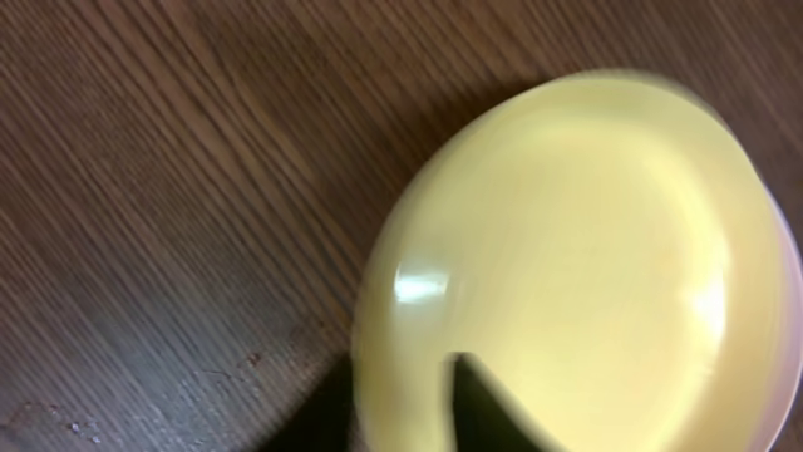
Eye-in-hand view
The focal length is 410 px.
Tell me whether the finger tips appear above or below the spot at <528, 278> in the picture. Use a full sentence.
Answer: The finger tips appear below the spot at <528, 278> in the picture.
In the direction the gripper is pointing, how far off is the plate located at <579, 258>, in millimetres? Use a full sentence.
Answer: The forward distance from the fingertips along the gripper's pointing direction to the plate located at <579, 258> is 76 millimetres.
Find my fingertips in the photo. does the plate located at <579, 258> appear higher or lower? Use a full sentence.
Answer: The plate located at <579, 258> is higher in the photo.
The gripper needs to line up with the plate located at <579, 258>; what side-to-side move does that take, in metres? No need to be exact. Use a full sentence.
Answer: The horizontal offset in the image from the tool tip to the plate located at <579, 258> is 0.07 metres right.
